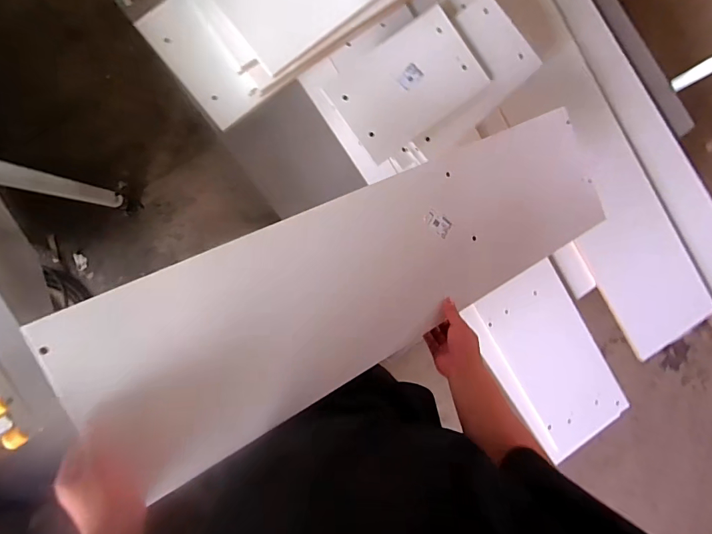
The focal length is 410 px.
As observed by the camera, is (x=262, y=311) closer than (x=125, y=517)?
No

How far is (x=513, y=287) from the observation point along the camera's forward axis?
1145 mm

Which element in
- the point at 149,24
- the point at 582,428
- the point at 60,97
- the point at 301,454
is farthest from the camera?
the point at 60,97

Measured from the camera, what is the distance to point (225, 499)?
1.791ft

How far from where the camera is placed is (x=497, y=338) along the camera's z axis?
1152 mm

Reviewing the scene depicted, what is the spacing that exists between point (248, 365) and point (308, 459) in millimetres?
165

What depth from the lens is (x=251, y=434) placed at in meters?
0.61

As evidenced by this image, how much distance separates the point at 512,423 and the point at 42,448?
0.73m

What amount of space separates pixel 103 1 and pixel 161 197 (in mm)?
674

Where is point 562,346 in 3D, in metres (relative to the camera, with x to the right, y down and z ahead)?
(0.599, 0.231, 1.168)

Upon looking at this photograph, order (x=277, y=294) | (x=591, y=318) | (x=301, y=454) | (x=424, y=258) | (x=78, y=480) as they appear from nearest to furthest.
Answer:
(x=78, y=480)
(x=301, y=454)
(x=277, y=294)
(x=424, y=258)
(x=591, y=318)

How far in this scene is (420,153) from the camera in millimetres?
991

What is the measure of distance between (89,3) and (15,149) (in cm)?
54.4

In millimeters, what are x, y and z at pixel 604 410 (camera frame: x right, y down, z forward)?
(731, 423, 1181)

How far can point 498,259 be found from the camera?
0.82m

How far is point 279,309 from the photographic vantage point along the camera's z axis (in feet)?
2.17

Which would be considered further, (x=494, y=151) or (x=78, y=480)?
(x=494, y=151)

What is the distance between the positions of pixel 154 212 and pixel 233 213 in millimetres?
265

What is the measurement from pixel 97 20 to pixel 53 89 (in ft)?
0.91

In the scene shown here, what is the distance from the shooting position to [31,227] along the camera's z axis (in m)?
1.40

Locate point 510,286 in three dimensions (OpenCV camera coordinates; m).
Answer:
(0.436, 0.054, 1.141)

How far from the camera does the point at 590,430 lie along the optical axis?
1.18 m

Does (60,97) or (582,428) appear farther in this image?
(60,97)
